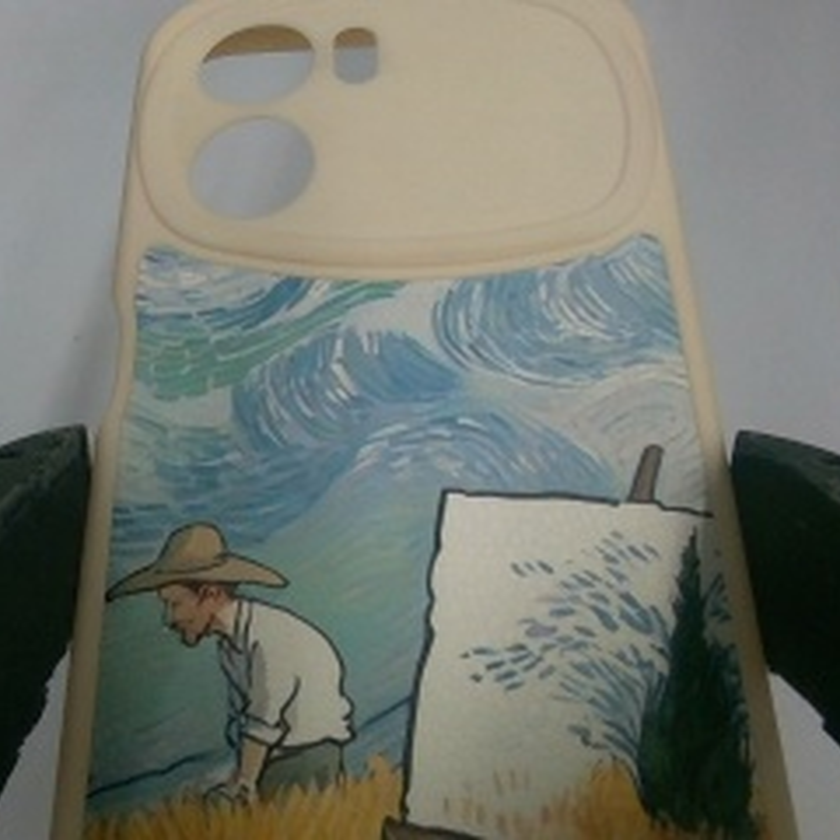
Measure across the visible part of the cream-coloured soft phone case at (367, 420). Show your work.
Actual span: about 7.0 cm
Edge pixels: (106, 420), (712, 420)
Span in the image = 712 - 106 = 606 px
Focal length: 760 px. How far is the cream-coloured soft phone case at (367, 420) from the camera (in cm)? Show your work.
Depth = focal length * actual span / span in the image = 760 * 7.0 / 606 = 8.8 cm
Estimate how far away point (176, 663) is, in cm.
7.7
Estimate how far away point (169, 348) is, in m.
0.092
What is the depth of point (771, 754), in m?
0.074
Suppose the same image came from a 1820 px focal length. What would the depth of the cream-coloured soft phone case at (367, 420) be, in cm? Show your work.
Depth = focal length * actual span / span in the image = 1820 * 7.0 / 606 = 21.0 cm
